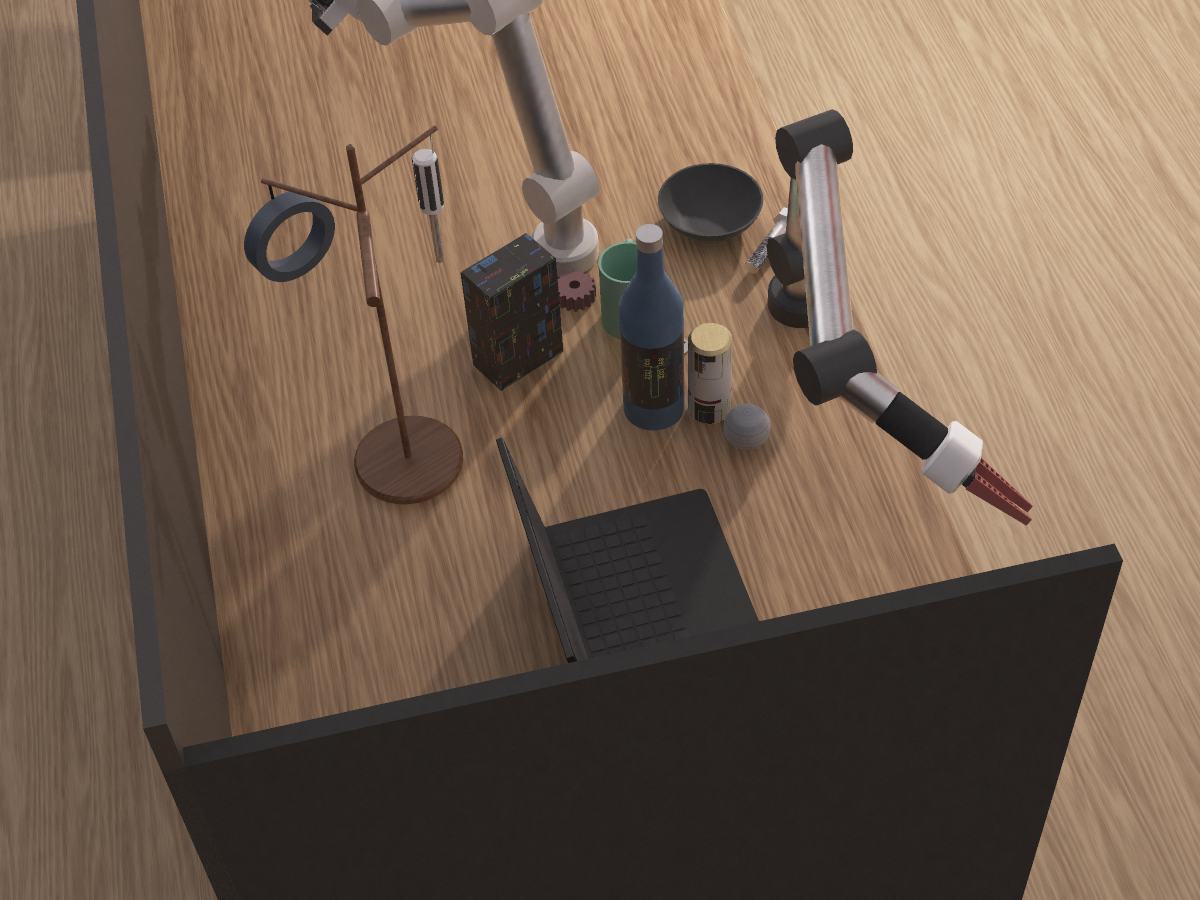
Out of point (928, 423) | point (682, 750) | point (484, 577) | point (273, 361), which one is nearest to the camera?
point (682, 750)

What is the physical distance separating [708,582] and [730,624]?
0.206 ft

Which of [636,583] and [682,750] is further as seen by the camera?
[636,583]

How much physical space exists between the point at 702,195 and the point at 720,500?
0.519 metres

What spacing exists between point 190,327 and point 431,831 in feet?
2.989

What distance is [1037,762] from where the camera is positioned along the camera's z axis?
2.025 metres

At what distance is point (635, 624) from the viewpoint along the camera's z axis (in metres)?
2.141

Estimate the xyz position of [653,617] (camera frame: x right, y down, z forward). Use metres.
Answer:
(0.061, 0.190, 2.146)

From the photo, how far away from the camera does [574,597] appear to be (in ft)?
7.111

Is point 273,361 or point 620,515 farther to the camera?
point 273,361

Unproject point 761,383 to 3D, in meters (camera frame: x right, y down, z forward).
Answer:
(0.203, -0.083, 2.378)

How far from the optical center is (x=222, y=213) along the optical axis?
8.570ft

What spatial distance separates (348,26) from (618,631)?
1182 millimetres

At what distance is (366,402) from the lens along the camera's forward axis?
2.384 metres

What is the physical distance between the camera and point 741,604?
2153 mm

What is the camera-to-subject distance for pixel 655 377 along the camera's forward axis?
2.260 meters

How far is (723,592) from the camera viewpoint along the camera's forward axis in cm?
216.5
